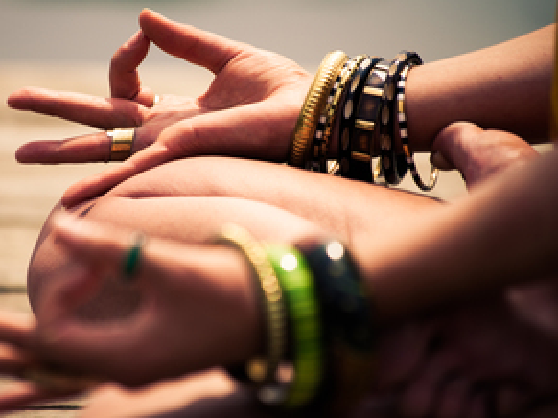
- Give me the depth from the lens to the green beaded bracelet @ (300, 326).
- 0.444 meters.
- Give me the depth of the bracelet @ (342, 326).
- 0.445 meters.
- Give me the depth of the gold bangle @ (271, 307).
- 0.445 meters.
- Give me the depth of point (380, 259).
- 0.460 meters.
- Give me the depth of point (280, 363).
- 0.453 meters.
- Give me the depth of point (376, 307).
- 0.457 meters.
